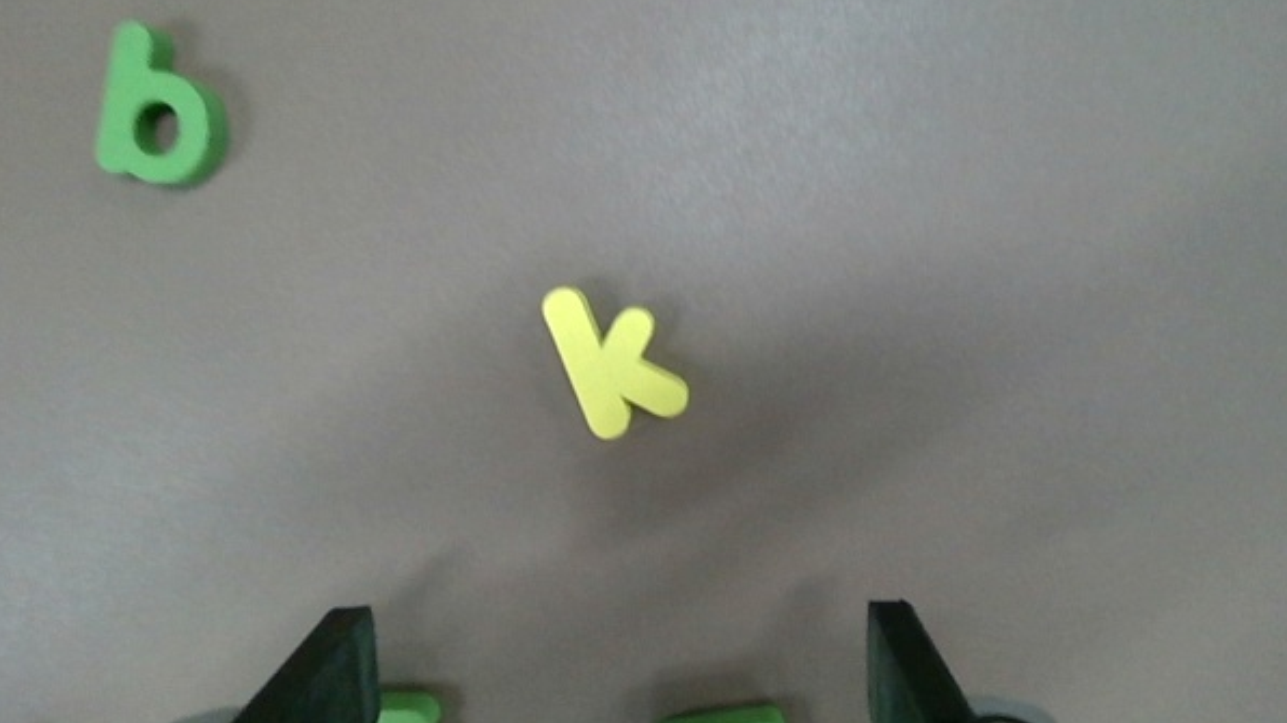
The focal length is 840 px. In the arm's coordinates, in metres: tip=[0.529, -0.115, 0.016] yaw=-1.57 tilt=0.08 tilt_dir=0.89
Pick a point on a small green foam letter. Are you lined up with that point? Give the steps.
Small green foam letter: at (147, 89)
Where the gripper would land: (636, 573)
Offset right in the picture ≈ -0.102 m
Offset up in the picture ≈ 0.108 m
Picture right, in the arm's axes = (cos(yaw), sin(yaw)) = (cos(-1.57), sin(-1.57)) = (0.001, -1.000)
Picture up, in the arm's axes = (-sin(yaw), cos(yaw)) = (1.000, 0.001)
Move = offset right × picture right + offset up × picture up = -0.102 × (0.001, -1.000) + 0.108 × (1.000, 0.001) = (0.108, 0.102) m
Target = tip + move = (0.529, -0.115) + (0.108, 0.102) = (0.637, -0.013) m
Length of the move = √(0.108² + 0.102²) = 0.149 m
Lined up (within 0.02 m)? 0.149 ≥ 0.02, so no
